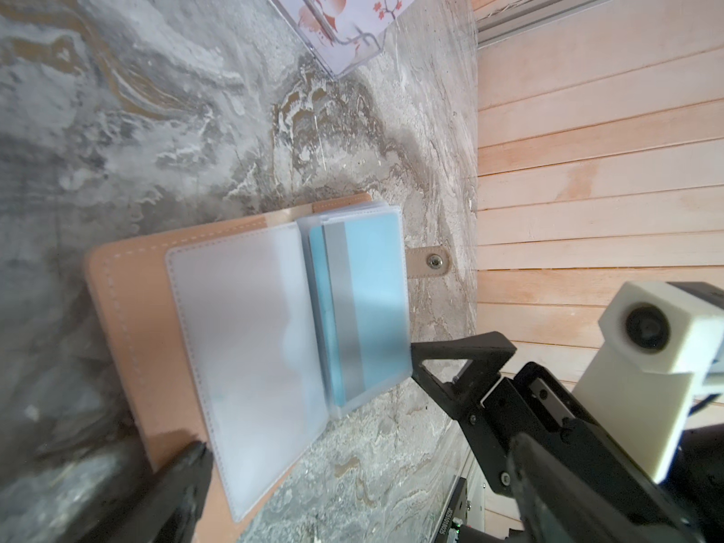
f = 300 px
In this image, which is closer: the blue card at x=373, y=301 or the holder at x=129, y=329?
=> The holder.
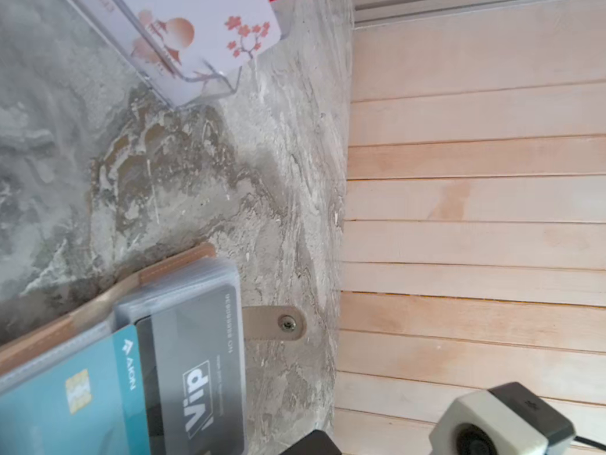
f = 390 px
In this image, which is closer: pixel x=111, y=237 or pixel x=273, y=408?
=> Pixel x=111, y=237.
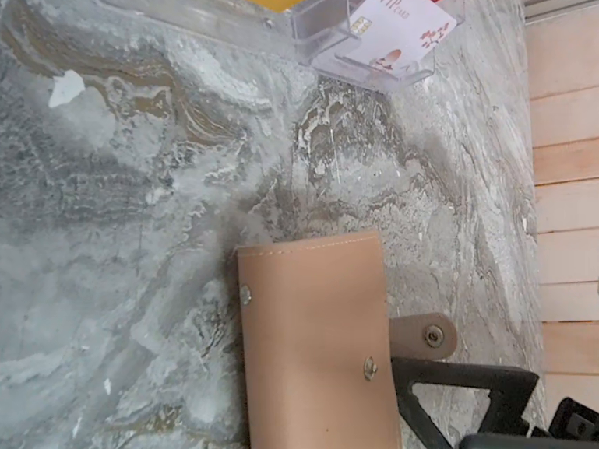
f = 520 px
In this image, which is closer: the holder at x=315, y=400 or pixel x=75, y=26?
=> Pixel x=75, y=26.
